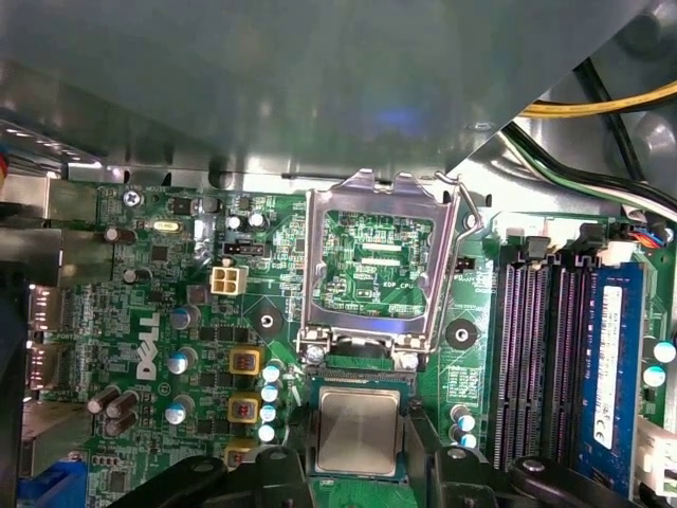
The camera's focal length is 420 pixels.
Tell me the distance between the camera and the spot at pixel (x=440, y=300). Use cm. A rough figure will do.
15 centimeters
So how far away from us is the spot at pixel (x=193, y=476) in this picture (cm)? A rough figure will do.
9 centimeters
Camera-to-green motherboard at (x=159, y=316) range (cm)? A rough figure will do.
16 centimeters
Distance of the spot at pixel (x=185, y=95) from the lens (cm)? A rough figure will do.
9 centimeters
